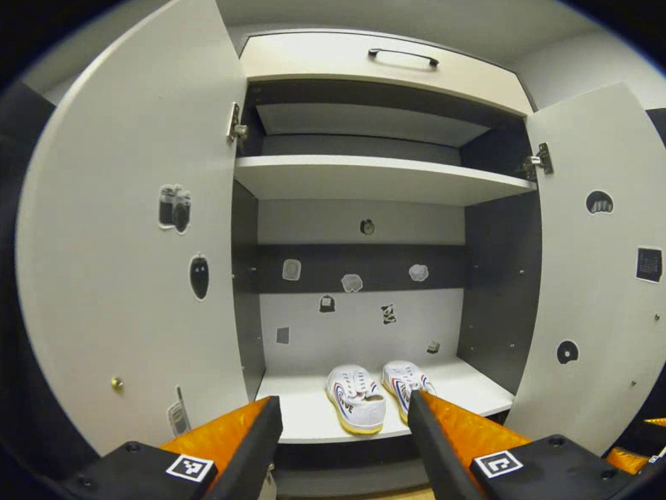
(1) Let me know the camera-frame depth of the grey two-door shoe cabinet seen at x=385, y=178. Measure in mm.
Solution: Approx. 416 millimeters.
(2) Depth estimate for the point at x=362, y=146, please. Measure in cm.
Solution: Approx. 60.3 centimeters.
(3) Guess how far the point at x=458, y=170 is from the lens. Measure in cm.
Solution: Approx. 36.9 centimeters.
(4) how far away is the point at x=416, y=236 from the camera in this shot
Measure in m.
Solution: Approx. 0.620 meters.
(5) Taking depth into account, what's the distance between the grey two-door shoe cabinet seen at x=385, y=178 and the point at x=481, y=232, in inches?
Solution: Approx. 12.0 inches.
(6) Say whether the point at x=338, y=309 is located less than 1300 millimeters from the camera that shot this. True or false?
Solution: True.
